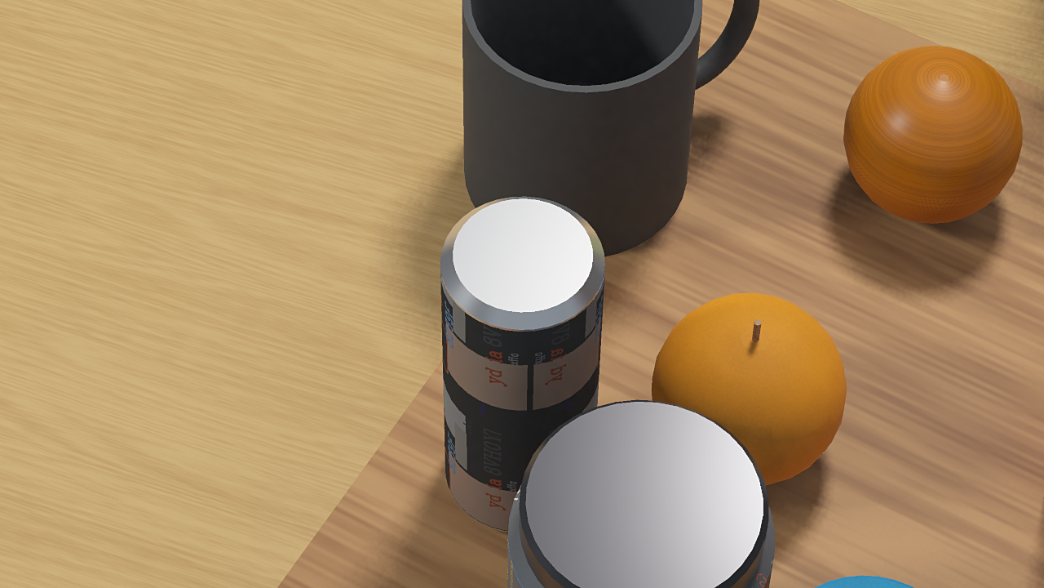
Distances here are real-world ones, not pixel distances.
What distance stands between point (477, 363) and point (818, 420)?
0.434 feet

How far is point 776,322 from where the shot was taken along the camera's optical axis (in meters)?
0.988

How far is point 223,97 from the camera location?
1124 mm

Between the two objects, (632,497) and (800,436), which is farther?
(800,436)

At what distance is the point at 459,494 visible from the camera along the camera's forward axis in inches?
39.51

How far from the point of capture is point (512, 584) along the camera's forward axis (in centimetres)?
89.1

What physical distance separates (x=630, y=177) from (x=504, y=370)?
14.7 cm

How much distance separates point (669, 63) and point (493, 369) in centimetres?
14.7

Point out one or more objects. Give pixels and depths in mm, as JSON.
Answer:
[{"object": "can", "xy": [515, 342], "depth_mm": 908}]

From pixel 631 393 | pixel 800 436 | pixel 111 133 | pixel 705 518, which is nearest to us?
pixel 705 518

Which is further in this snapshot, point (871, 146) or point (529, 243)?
point (871, 146)

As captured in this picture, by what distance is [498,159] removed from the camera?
104.9 centimetres

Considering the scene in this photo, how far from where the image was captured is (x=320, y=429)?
3.395 feet

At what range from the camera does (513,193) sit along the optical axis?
1058 mm

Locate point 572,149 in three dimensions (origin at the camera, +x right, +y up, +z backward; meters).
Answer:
(0.018, 0.052, -1.025)

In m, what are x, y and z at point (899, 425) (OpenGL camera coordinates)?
(0.137, -0.048, -1.037)

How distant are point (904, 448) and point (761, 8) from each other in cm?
21.4

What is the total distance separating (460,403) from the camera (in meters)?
0.954
